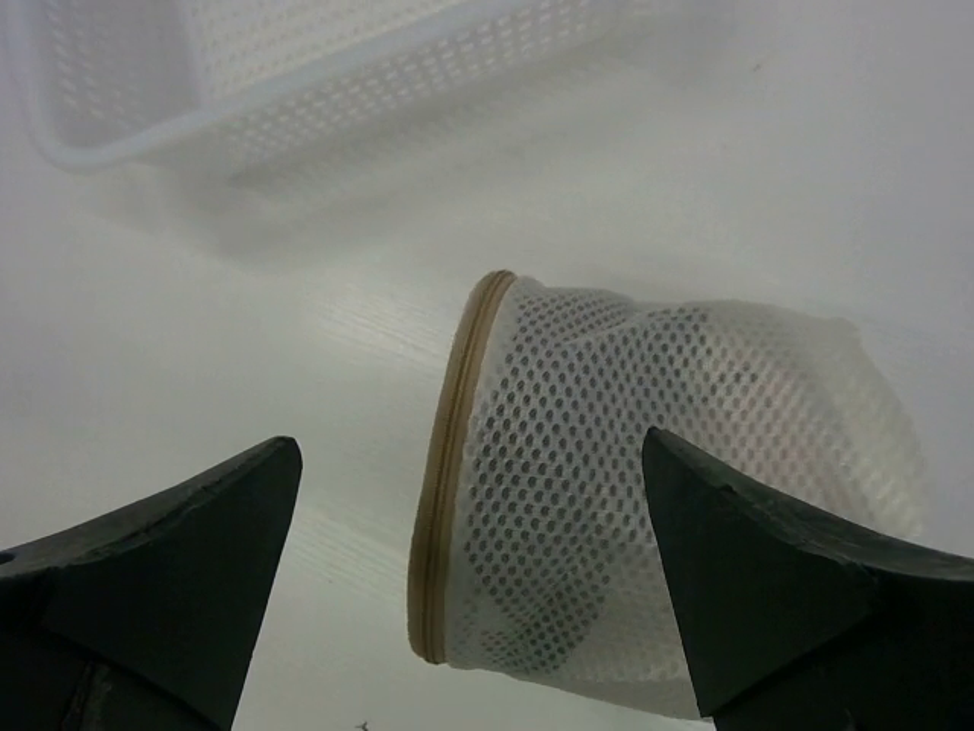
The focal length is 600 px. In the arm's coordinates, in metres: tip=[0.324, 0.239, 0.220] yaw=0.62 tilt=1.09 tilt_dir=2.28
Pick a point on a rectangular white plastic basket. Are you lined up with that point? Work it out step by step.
Rectangular white plastic basket: pixel (210, 87)
Where the gripper would land if lowered straight down: (540, 474)
Offset right in the image ≈ -0.222 m
Offset up in the image ≈ 0.267 m
Image right, in the arm's axes = (cos(yaw), sin(yaw)) = (cos(0.62), sin(0.62)) = (0.814, 0.581)
Image up, in the arm's axes = (-sin(yaw), cos(yaw)) = (-0.581, 0.814)
Move = offset right · image right + offset up · image up = -0.222 · (0.814, 0.581) + 0.267 · (-0.581, 0.814) = (-0.336, 0.088) m
Target = tip + move = (0.324, 0.239) + (-0.336, 0.088) = (-0.012, 0.327) m
Length of the move = √((-0.336)² + 0.088²) = 0.347 m
Lined up (within 0.02 m)? 0.347 ≥ 0.02, so no
